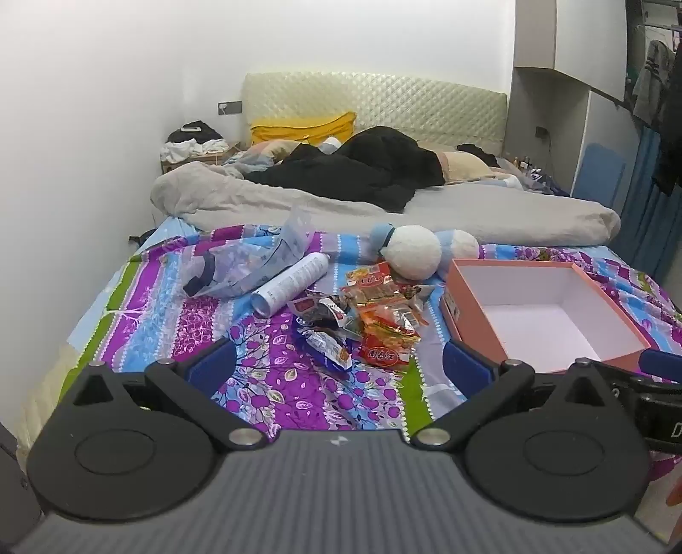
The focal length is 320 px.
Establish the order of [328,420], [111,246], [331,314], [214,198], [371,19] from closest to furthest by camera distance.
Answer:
1. [328,420]
2. [331,314]
3. [214,198]
4. [111,246]
5. [371,19]

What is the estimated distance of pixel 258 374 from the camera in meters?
0.49

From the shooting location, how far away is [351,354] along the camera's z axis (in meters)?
0.54

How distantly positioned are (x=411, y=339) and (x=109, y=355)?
56.4cm

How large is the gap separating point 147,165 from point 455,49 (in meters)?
2.12

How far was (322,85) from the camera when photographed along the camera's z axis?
5.932ft

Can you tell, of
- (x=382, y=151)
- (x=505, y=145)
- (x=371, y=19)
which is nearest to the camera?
(x=382, y=151)

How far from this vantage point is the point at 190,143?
165.1 cm

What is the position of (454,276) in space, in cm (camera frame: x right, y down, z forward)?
(21.6, 1.6, 58.9)

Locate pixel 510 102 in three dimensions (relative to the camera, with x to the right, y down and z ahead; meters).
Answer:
(1.231, -1.209, 1.872)

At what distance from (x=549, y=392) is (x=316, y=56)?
2.24m

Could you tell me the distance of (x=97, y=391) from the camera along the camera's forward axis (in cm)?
7.1

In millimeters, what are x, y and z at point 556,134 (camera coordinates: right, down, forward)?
(1608, -1002, 1839)

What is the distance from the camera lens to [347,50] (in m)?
1.76

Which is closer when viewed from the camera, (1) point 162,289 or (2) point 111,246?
(1) point 162,289

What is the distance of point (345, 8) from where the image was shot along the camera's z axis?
1.60 m

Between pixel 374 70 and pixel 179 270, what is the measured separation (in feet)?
6.21

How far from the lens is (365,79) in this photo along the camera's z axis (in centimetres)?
180.9

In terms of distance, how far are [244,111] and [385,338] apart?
193.5 centimetres

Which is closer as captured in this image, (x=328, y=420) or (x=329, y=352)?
(x=328, y=420)

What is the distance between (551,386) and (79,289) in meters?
1.45

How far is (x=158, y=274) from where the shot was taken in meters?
0.70
